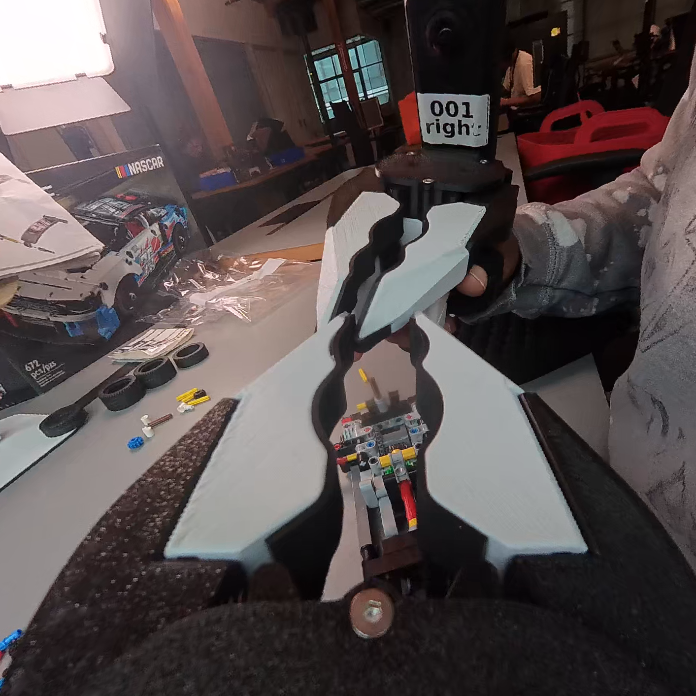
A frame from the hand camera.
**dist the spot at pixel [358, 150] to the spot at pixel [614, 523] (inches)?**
159.8 inches

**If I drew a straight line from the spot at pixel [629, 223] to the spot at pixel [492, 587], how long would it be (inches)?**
12.7 inches

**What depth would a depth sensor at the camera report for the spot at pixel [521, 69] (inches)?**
130.0 inches

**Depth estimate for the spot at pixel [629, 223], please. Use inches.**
11.0 inches

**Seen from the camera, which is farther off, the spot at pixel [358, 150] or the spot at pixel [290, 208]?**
The spot at pixel [358, 150]

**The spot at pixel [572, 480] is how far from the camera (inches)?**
2.7 inches

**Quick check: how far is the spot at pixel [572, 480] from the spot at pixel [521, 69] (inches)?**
168.4 inches

